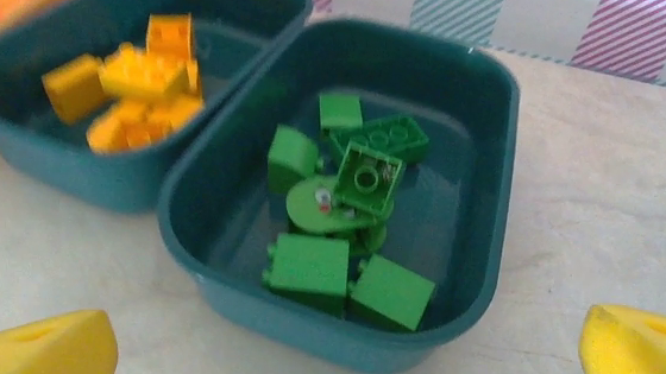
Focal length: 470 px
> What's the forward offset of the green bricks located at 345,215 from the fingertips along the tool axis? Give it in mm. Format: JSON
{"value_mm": 155}
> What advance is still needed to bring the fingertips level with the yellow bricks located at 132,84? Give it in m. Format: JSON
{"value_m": 0.226}
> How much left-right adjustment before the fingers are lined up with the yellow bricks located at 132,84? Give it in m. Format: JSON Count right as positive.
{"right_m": -0.138}
